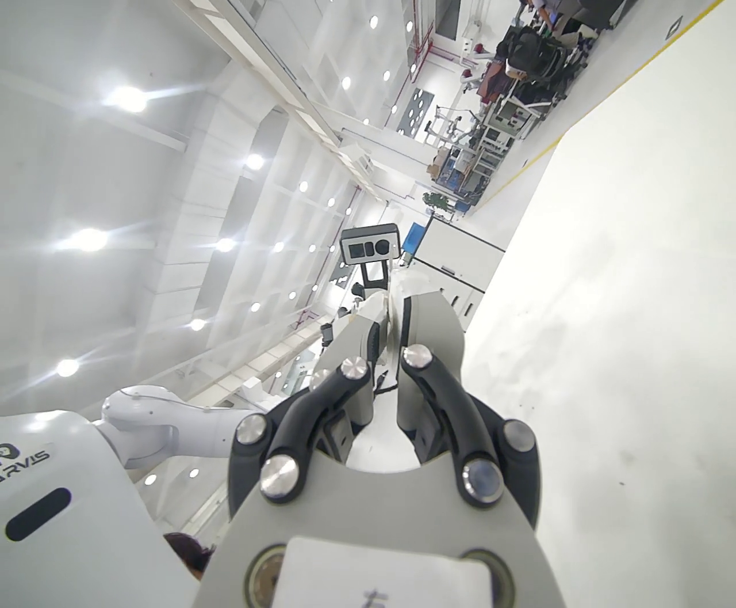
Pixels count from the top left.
Looking through the camera, the spot at [467, 424] is about 7 centimeters away.
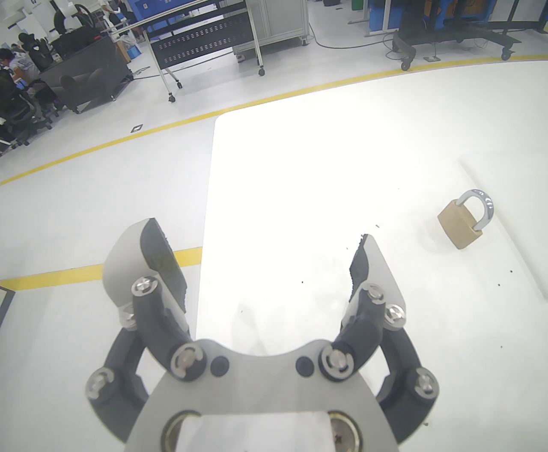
Looking through the camera, the spot at [74, 142] is about 214 centimeters away.
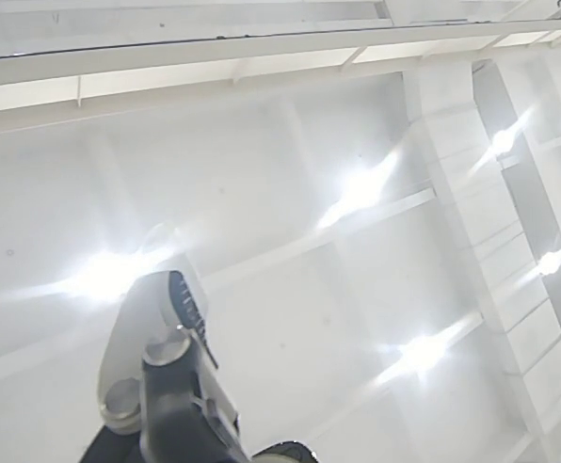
Looking through the camera, the spot at [515, 383] is about 348 centimeters away.
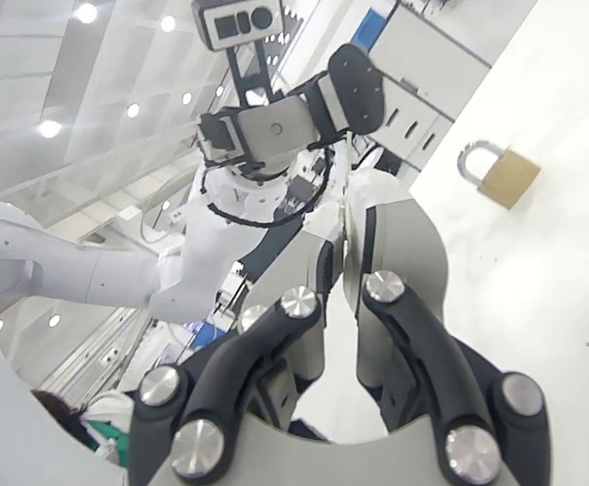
Looking through the camera, the spot at [296, 103] is about 29 centimeters away.
